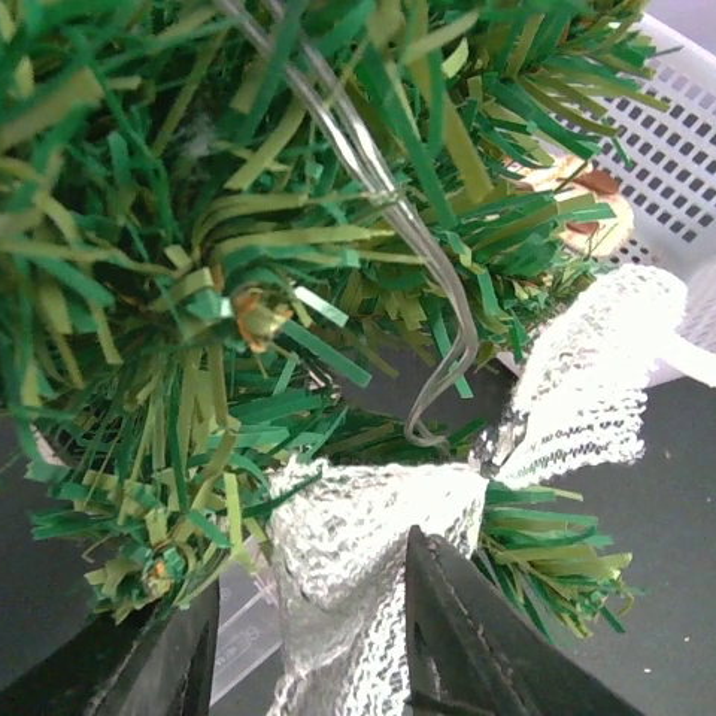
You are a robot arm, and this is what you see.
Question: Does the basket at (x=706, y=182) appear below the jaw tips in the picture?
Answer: No

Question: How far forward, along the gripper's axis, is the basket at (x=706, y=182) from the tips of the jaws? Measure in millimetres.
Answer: Around 333 mm

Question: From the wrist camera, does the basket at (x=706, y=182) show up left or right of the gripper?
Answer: Right

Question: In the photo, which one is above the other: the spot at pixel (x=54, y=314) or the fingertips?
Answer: The spot at pixel (x=54, y=314)

